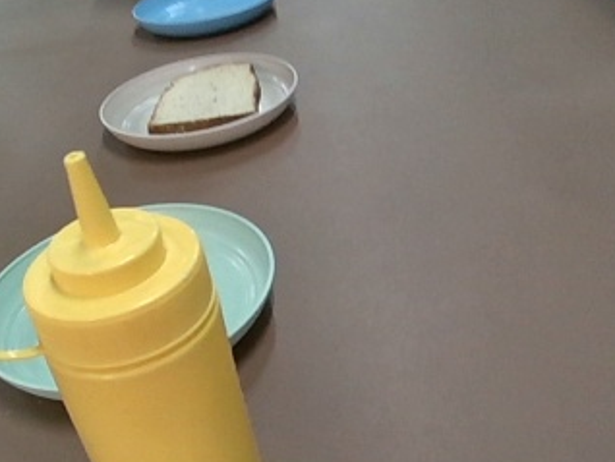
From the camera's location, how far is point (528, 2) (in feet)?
3.05

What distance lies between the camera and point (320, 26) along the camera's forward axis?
3.131 ft

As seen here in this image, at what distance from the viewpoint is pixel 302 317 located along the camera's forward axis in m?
0.47

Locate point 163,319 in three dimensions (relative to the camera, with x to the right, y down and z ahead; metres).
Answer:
(-0.044, 0.027, 0.224)

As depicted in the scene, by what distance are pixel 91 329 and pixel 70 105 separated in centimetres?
67.2

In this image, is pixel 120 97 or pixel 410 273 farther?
pixel 120 97

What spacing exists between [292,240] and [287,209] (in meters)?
0.05

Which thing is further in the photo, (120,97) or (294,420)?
(120,97)

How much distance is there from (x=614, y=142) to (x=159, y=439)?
49.5 cm

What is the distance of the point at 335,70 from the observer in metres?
0.82

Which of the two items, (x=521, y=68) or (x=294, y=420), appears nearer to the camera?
(x=294, y=420)

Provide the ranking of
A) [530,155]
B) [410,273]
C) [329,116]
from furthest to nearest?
[329,116] > [530,155] > [410,273]

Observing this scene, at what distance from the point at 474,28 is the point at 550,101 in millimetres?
221

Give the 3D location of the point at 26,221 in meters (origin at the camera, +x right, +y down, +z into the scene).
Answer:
(-0.237, -0.008, 0.622)

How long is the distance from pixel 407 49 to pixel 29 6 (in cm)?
69.8

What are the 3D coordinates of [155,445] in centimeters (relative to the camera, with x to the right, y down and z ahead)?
(-5.1, 7.2, 24.6)

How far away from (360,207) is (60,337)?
1.233ft

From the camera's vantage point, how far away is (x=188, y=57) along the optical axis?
0.92 metres

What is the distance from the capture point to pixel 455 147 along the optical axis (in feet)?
2.10

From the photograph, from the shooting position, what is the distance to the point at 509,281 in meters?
0.48

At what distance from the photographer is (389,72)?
80.1 cm

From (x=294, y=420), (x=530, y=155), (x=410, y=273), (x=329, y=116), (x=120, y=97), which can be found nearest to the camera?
(x=294, y=420)

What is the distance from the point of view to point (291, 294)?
0.49m
